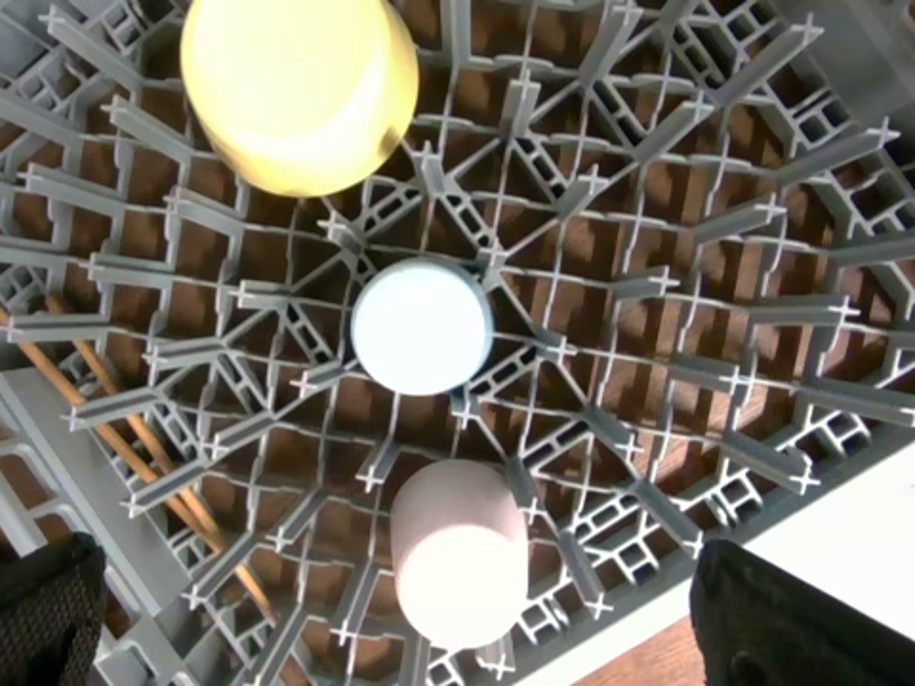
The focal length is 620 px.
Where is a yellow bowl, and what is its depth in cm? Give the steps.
Position in the image: (296, 65)
Opposite edges: (189, 98), (414, 98)
Size in the image = 414 - 189 = 225 px
Physical size: about 10.9 cm
Depth = focal length * physical size / size in the image = 620 * 10.9 / 225 = 30.0 cm
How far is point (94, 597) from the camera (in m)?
0.094
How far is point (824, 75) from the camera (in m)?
0.329
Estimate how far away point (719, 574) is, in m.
0.087
